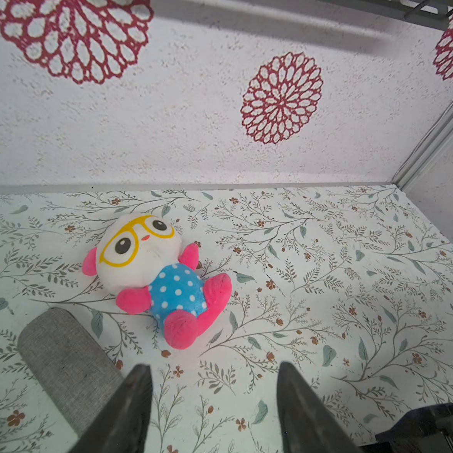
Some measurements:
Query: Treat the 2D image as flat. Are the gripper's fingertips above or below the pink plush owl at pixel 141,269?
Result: below
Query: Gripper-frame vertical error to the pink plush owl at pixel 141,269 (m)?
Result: 0.097 metres down
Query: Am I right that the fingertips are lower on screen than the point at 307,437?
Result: no
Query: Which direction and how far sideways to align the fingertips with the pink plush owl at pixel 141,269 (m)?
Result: 0.099 metres left
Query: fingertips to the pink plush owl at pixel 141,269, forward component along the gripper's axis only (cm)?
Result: 20.1 centimetres
